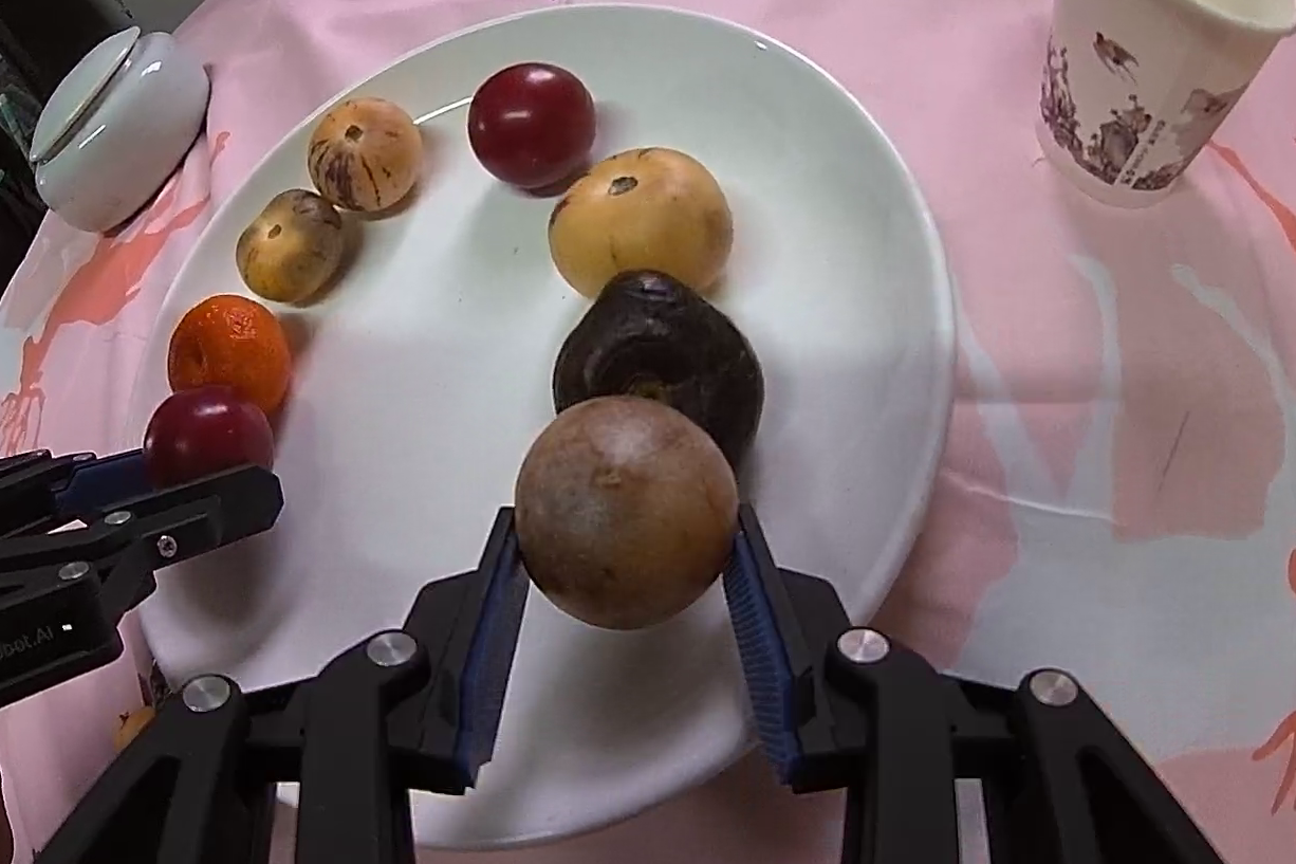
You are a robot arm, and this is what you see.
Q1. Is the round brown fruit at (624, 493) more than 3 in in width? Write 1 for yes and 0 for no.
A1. 0

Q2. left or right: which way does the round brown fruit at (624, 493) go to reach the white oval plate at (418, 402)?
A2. left

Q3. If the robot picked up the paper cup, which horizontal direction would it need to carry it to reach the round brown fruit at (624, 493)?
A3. left

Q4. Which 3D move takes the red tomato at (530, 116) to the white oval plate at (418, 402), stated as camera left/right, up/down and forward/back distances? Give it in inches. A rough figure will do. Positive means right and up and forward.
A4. -1, -3, 0

